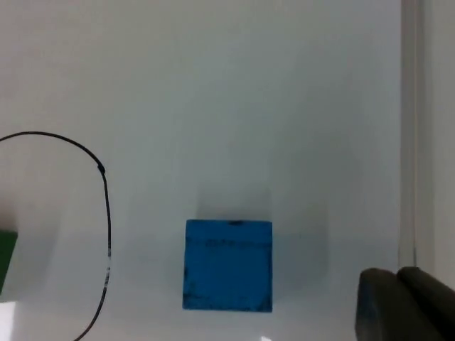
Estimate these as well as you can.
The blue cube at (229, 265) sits 24.7 cm from the camera.
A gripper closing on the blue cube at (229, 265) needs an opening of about 5.0 cm.
